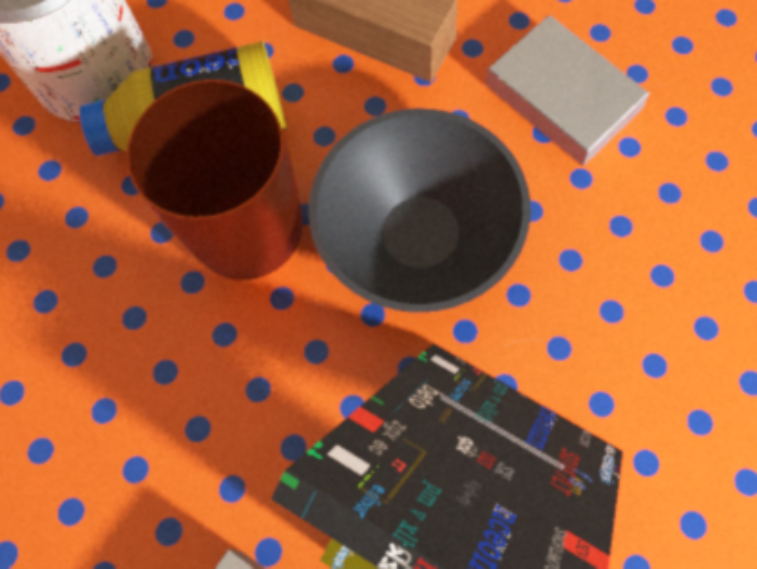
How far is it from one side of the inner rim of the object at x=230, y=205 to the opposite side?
7.1 centimetres
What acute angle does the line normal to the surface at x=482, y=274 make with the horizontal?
38 deg
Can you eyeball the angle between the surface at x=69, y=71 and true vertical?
0 deg
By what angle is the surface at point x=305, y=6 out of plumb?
1 deg
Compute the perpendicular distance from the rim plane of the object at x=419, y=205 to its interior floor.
3.8 centimetres
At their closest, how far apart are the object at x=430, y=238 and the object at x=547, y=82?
4.4 centimetres
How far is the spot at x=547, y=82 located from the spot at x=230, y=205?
20.0 centimetres
